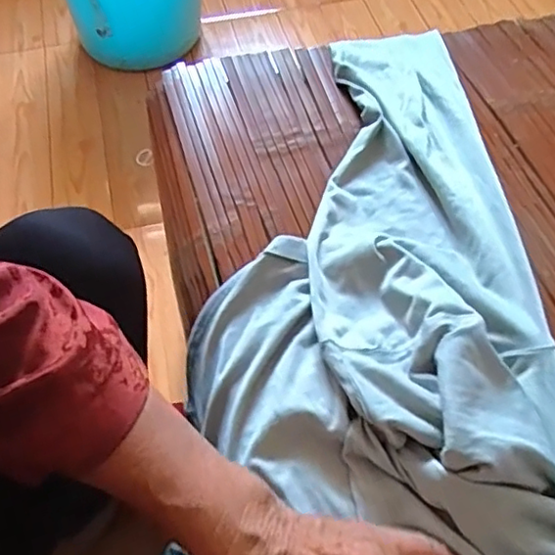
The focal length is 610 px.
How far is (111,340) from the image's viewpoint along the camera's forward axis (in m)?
0.344

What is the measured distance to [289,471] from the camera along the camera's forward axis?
40.9 cm

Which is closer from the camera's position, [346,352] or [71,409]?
[71,409]

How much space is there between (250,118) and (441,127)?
17.3cm

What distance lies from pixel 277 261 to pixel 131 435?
19.2cm

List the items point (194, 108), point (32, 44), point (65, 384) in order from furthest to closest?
1. point (32, 44)
2. point (194, 108)
3. point (65, 384)

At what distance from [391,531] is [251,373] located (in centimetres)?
13.1

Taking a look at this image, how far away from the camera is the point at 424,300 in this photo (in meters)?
0.433

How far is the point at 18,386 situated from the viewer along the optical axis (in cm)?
30.9

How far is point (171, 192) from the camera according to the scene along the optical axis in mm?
551

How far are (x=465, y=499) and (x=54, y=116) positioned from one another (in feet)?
3.227

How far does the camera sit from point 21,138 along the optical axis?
41.89 inches

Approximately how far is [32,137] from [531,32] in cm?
82.9

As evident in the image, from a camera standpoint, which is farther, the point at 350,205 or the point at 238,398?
the point at 350,205

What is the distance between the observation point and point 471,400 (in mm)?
391

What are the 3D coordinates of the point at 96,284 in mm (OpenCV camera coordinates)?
(-139, 5, 454)

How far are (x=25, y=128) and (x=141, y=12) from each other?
29.9cm

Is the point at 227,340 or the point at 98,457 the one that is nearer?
the point at 98,457

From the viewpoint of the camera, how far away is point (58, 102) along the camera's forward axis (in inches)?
43.72

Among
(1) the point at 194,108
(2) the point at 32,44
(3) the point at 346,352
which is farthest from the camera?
(2) the point at 32,44

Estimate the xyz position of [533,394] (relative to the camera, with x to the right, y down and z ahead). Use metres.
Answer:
(0.164, 0.074, 0.424)

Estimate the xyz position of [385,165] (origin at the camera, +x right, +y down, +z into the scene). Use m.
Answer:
(0.092, -0.099, 0.540)

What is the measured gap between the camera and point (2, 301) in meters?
0.319
